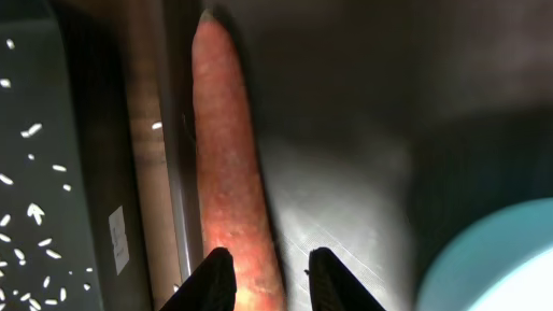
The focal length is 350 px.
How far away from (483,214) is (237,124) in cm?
9.9

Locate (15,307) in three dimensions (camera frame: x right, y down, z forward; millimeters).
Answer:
(-125, 72, 165)

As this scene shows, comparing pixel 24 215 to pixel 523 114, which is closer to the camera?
pixel 523 114

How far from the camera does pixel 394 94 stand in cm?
12.8

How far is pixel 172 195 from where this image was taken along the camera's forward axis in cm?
13.8

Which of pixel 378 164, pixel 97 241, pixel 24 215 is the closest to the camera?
pixel 97 241

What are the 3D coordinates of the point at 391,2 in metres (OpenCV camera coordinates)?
(0.040, -0.054, 0.122)

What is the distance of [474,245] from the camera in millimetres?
130

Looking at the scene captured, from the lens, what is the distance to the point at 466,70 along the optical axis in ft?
0.41

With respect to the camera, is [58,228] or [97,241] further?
[58,228]

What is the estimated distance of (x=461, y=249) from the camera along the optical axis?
0.14m

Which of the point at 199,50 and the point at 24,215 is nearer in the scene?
the point at 199,50

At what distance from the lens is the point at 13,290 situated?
163 millimetres

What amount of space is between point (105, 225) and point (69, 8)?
89 millimetres

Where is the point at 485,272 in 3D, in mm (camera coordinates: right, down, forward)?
(66, 37, 113)

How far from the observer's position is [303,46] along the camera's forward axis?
12.8 cm

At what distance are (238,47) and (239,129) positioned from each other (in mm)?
31

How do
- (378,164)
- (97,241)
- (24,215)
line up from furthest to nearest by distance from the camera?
1. (24,215)
2. (378,164)
3. (97,241)

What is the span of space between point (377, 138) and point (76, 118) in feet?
0.34

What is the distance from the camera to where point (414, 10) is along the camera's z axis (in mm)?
121

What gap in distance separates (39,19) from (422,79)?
0.495 ft

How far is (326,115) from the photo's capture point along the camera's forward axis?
132mm

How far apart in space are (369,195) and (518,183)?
0.176 feet
